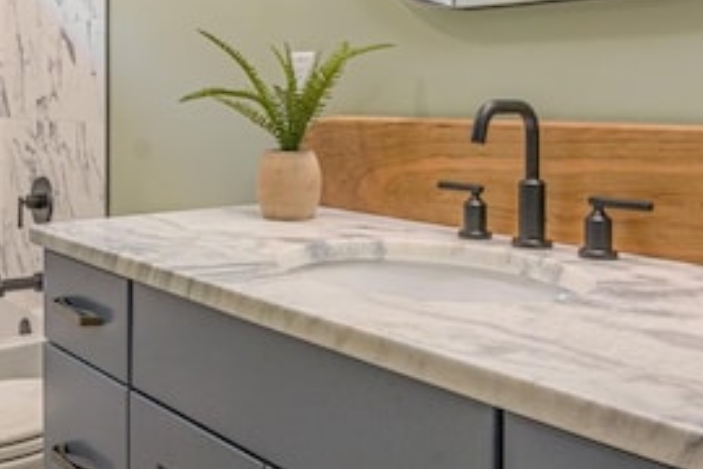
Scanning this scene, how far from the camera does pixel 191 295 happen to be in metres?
1.04

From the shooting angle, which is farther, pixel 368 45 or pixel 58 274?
pixel 368 45

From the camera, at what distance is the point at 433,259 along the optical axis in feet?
4.31

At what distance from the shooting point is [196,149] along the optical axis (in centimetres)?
206

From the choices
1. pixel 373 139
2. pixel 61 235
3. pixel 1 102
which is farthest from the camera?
pixel 1 102

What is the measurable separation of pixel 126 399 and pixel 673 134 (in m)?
0.85

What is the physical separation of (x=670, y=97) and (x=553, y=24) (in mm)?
221

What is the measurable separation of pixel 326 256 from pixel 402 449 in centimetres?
51

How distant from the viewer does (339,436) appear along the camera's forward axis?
0.87 m

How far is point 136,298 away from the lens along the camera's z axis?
45.8 inches

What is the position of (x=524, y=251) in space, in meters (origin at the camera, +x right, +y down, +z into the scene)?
(0.24, 0.02, 1.24)

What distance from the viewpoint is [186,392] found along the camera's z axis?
1.07 meters

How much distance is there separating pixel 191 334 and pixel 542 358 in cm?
49

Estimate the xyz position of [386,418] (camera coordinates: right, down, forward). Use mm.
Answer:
(29, 172, 825)

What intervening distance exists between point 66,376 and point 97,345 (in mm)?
138

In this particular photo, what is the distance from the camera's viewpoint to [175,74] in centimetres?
212

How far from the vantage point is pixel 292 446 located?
93 cm

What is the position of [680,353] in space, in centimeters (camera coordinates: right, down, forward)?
(28, 10, 78)

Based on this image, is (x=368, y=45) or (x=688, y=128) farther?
(x=368, y=45)

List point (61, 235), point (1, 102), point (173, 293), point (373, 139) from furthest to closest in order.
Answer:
point (1, 102) > point (373, 139) > point (61, 235) > point (173, 293)

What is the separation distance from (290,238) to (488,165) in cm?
34

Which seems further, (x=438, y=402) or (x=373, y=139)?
(x=373, y=139)

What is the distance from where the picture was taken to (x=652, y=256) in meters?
1.21
